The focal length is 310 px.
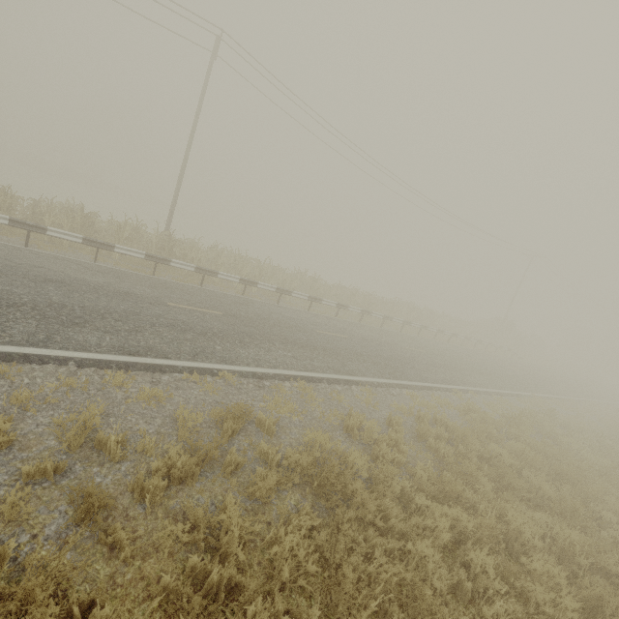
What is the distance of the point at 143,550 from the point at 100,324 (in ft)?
17.1

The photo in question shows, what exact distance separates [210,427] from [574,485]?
9.41 m

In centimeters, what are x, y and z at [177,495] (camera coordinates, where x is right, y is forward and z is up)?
(-169, 395, -238)

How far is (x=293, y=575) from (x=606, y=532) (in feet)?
25.1

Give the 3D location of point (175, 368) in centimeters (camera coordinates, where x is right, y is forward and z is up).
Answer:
(-286, 661, -125)

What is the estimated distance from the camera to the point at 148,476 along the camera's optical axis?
405 cm

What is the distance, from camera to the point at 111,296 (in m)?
8.65

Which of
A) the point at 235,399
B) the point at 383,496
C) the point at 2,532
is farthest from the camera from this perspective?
the point at 235,399

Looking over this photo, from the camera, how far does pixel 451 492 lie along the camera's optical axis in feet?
18.2

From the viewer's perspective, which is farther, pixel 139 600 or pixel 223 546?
pixel 223 546

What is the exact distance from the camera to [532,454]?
8.32 metres

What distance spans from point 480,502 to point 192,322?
8.04 metres

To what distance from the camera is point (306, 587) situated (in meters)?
3.62

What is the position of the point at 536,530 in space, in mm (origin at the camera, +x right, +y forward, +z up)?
(3953, 5395, -3852)

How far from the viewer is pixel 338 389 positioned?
8.83 metres

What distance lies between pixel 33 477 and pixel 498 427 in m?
11.4

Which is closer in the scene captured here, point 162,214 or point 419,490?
point 419,490

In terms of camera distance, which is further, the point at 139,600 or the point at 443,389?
the point at 443,389

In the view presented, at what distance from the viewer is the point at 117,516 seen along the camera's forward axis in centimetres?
346

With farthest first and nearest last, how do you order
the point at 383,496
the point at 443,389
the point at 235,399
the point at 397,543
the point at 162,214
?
the point at 162,214
the point at 443,389
the point at 235,399
the point at 383,496
the point at 397,543

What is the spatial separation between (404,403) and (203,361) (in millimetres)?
6160
